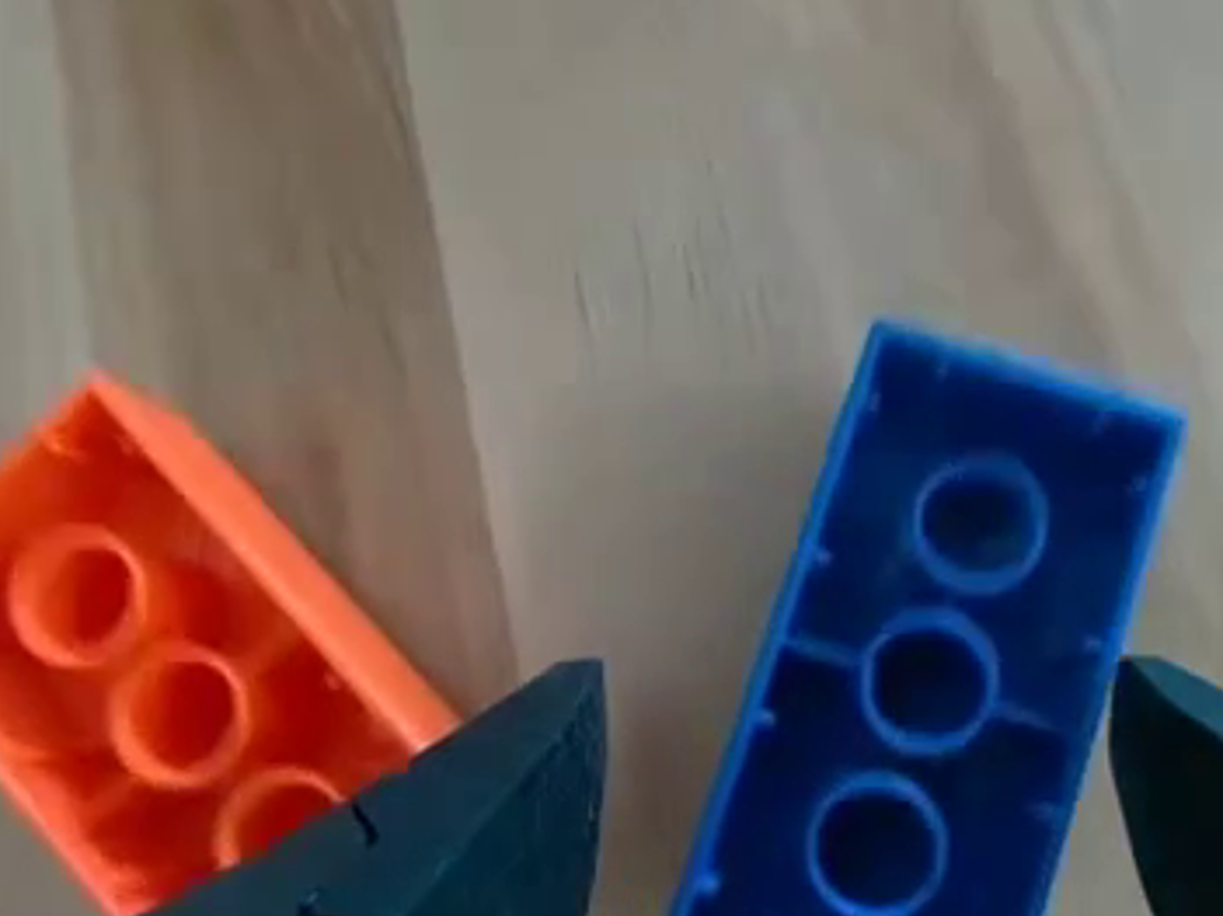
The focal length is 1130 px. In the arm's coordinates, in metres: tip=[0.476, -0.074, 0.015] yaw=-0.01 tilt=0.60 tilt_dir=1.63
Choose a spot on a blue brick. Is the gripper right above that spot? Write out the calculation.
Blue brick: pixel (925, 701)
Spot straight below the gripper: (874, 700)
Gap right in the picture ≈ 0.005 m
Gap up in the picture ≈ 0.000 m
Picture right, in the arm's axes = (cos(yaw), sin(yaw)) = (cos(-0.01), sin(-0.01)) = (1.000, -0.010)
Picture up, in the arm's axes = (-sin(yaw), cos(yaw)) = (0.010, 1.000)
Move = gap right × picture right + gap up × picture up = 0.005 × (1.000, -0.010) + 0.000 × (0.010, 1.000) = (0.005, 0.000) m
Target = tip + move = (0.476, -0.074) + (0.005, 0.000) = (0.481, -0.074) m
Length of the move = √(0.005² + 0.000²) = 0.005 m
Lined up (within 0.02 m)? 0.005 < 0.02, so yes
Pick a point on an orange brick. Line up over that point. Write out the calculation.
Orange brick: pixel (151, 684)
Spot straight below the gripper: (874, 700)
Gap right in the picture ≈ -0.069 m
Gap up in the picture ≈ 0.001 m
Picture right, in the arm's axes = (cos(yaw), sin(yaw)) = (cos(-0.01), sin(-0.01)) = (1.000, -0.010)
Picture up, in the arm's axes = (-sin(yaw), cos(yaw)) = (0.010, 1.000)
Move = gap right × picture right + gap up × picture up = -0.069 × (1.000, -0.010) + 0.001 × (0.010, 1.000) = (-0.069, 0.002) m
Target = tip + move = (0.476, -0.074) + (-0.069, 0.002) = (0.407, -0.072) m
Length of the move = √((-0.069)² + 0.002²) = 0.069 m
Lined up before the move (within 0.02 m)? 0.069 ≥ 0.02, so no
